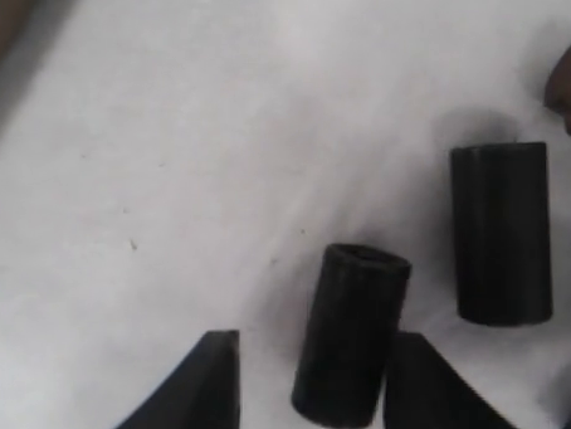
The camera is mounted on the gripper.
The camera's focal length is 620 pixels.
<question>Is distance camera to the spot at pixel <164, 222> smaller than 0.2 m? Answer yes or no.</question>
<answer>yes</answer>
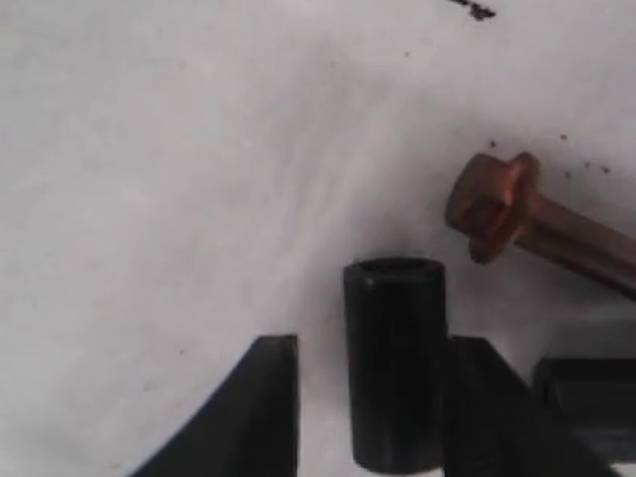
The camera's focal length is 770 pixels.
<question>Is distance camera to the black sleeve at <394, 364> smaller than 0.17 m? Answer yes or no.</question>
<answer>yes</answer>
